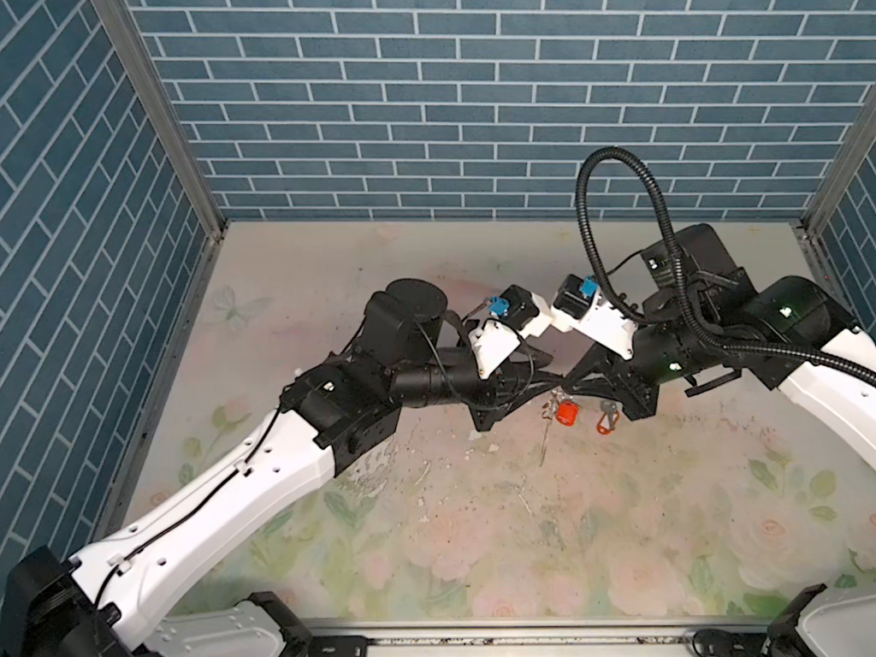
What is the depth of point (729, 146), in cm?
113.5
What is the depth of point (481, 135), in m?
1.114
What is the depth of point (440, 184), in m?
1.203
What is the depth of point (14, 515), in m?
0.743
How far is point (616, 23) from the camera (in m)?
0.953
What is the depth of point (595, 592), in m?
0.814
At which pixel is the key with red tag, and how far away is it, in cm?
(606, 424), 95.7 cm
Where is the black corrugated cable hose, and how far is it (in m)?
(731, 347), 0.503 m
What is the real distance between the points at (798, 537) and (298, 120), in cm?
100.6
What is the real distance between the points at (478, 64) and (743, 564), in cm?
82.2
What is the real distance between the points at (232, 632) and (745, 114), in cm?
104.2
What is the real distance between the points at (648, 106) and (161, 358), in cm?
94.3
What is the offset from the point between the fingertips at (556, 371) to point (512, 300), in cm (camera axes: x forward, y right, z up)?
-10.3, -5.1, 8.1
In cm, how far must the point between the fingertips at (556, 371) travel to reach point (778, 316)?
25.9
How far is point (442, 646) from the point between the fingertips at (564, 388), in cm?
37.7
